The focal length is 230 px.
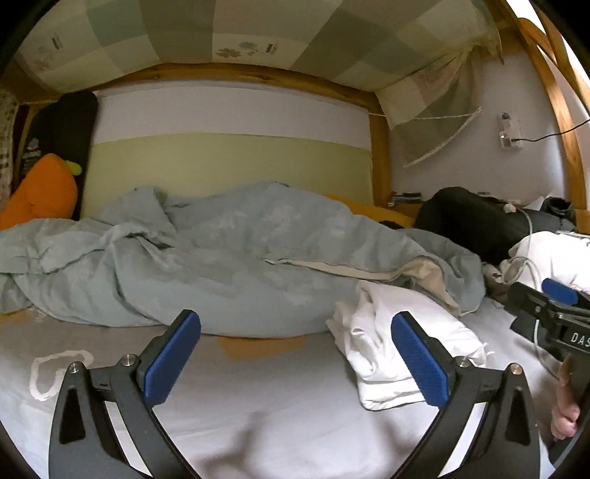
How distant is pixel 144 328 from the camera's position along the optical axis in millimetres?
316

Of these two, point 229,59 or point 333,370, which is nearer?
point 333,370

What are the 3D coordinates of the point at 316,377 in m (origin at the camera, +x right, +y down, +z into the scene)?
(0.026, 0.153, 0.234)

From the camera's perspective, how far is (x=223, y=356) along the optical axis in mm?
274

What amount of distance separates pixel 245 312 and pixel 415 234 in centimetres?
50.9

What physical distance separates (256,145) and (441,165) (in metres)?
0.81

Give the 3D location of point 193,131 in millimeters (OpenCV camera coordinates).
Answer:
(-428, -493, 815)

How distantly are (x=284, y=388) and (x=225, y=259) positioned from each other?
27.5 cm

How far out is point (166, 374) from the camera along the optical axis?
6.7 cm

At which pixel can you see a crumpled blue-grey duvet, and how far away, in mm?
(221, 258), 430 mm

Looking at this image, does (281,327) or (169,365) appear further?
(281,327)

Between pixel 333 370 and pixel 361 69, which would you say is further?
pixel 361 69

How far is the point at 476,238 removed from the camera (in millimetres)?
439

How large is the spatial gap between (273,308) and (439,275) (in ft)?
1.00

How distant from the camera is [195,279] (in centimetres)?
35.0

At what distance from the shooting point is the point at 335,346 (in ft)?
0.99

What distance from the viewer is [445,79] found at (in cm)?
58.0

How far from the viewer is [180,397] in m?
0.18
